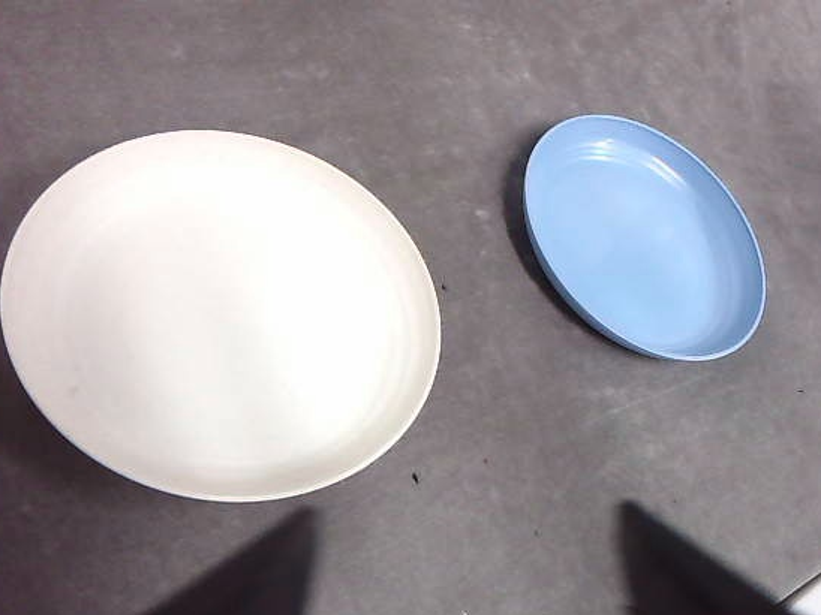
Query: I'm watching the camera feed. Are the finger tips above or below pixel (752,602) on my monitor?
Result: above
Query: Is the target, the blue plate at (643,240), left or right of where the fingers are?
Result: right
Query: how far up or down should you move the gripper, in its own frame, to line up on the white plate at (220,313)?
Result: down 2.9cm
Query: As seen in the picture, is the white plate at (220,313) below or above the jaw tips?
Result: above
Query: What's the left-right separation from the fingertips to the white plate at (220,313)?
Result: left 12.8cm
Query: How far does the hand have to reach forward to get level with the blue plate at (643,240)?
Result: 39.5cm
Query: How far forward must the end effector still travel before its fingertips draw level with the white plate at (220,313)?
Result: 23.0cm
